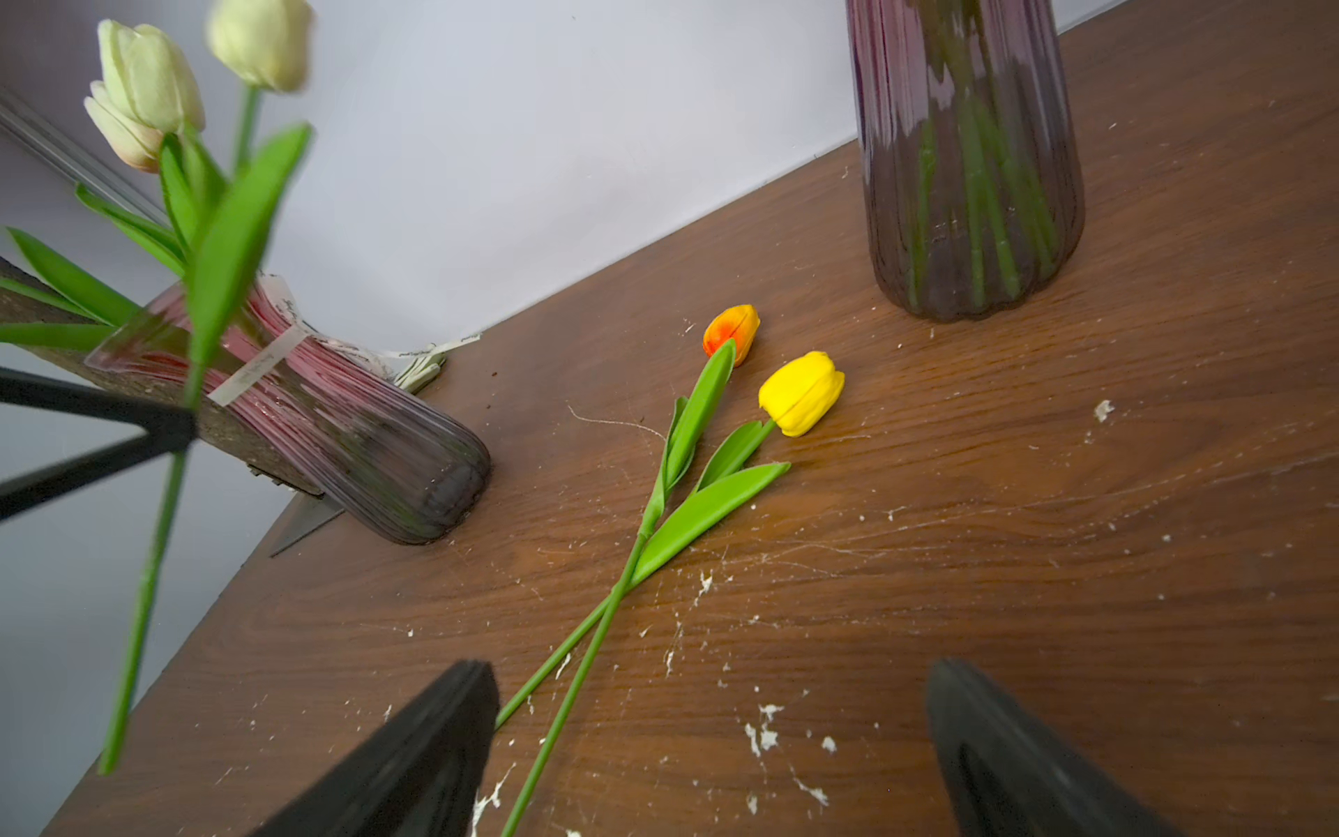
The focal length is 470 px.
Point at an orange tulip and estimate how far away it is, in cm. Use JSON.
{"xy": [736, 323], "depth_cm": 32.7}
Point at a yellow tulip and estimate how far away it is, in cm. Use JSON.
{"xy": [802, 390], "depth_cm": 24.7}
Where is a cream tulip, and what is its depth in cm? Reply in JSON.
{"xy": [146, 71], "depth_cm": 24.2}
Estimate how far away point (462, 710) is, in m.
0.082
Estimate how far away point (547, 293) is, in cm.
67.6
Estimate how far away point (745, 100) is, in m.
0.473
